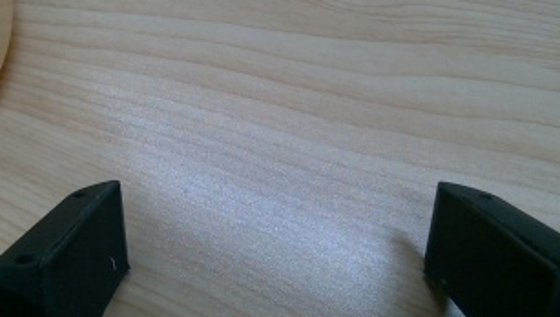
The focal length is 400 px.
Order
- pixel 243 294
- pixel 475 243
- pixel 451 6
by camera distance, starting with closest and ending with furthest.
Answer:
1. pixel 475 243
2. pixel 243 294
3. pixel 451 6

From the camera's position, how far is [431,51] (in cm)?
14.9

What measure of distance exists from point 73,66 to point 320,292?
0.363 ft

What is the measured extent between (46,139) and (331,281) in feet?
0.31

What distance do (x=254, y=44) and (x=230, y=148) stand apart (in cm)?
4.5

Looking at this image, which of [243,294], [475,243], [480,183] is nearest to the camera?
[475,243]

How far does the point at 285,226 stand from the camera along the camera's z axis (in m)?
0.11

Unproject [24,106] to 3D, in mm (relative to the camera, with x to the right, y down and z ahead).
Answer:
(-84, -17, 123)

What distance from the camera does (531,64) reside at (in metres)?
0.15

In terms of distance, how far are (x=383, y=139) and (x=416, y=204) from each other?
23mm

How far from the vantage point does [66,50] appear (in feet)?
0.45

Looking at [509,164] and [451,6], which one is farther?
[451,6]

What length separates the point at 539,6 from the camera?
167mm

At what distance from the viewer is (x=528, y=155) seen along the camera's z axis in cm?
12.9

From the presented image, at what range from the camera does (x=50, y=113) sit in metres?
0.12

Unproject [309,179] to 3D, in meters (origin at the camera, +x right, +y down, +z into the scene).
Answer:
(0.008, 0.006, 0.118)

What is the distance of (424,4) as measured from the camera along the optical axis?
163 millimetres

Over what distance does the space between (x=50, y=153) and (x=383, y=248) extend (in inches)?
4.00

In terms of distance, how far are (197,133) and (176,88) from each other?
0.02m

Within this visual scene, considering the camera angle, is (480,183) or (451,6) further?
(451,6)

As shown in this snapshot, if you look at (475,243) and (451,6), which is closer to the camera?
(475,243)

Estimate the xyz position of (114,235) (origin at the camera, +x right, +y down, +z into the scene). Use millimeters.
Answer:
(-35, 16, 80)

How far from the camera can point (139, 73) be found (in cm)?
13.4
